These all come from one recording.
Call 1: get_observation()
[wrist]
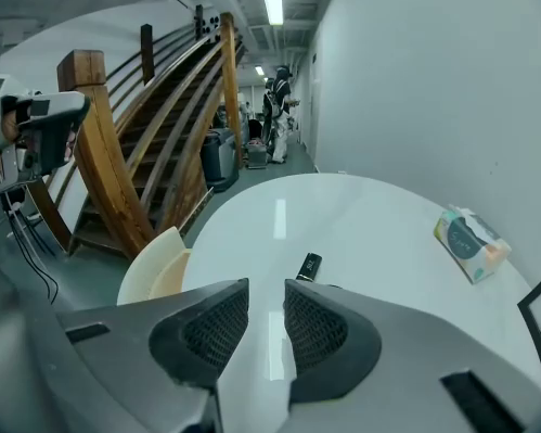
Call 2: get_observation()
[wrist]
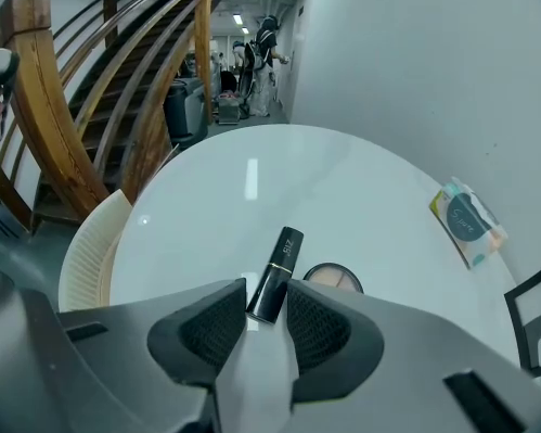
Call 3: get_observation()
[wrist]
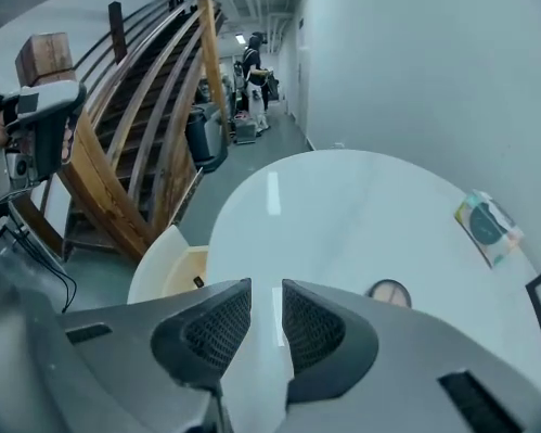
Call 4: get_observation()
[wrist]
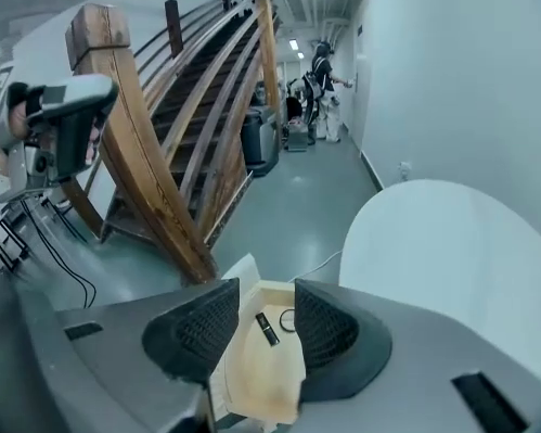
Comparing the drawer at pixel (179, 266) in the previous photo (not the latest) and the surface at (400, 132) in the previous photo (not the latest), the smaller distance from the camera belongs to the drawer at pixel (179, 266) in the previous photo (not the latest).
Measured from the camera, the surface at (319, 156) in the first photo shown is 210.4cm away.
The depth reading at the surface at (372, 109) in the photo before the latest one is 67.0cm.
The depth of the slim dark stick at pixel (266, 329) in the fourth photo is 32.2cm.
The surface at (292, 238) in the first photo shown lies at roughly 26.3cm from the camera.
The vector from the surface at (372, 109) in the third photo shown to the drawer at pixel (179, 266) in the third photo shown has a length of 105.1cm.
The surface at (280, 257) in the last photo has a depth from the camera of 107.6cm.
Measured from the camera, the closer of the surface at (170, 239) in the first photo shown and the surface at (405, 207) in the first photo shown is the surface at (405, 207) in the first photo shown.
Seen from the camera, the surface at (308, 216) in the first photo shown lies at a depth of 30.6cm.
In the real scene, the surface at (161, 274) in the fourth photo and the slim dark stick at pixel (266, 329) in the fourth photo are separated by 106.6cm, point to point.
